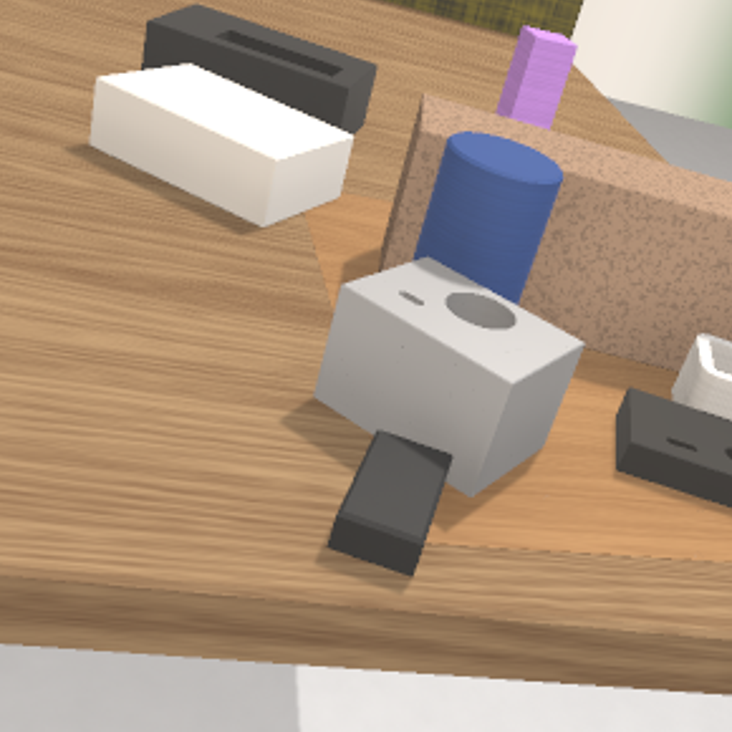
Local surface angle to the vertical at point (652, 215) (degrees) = 0
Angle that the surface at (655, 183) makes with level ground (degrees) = 1
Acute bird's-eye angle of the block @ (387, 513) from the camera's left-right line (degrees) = 76
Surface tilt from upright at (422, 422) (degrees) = 0
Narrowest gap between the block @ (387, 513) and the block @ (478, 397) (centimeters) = 0.4
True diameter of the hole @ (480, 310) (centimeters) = 2.7
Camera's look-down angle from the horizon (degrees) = 29
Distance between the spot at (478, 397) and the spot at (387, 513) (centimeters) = 5.6
